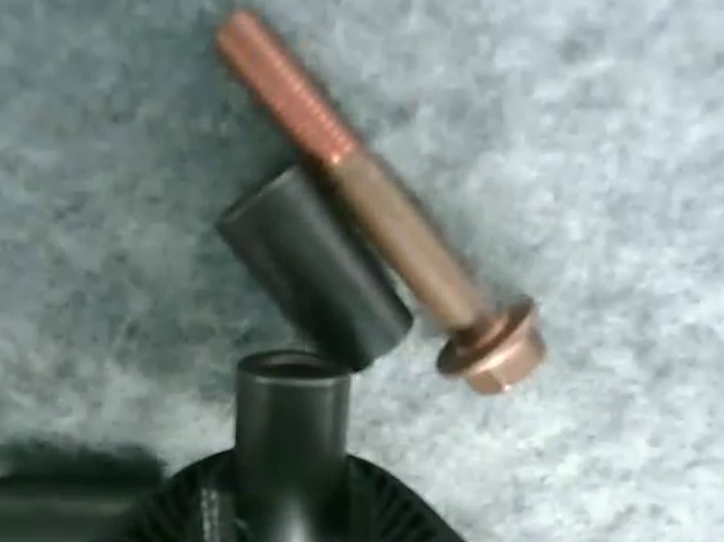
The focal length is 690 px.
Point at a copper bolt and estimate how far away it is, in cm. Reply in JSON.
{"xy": [495, 347], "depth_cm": 11.6}
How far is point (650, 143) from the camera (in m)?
0.117
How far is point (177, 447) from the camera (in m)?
0.142
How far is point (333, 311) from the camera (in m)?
0.114
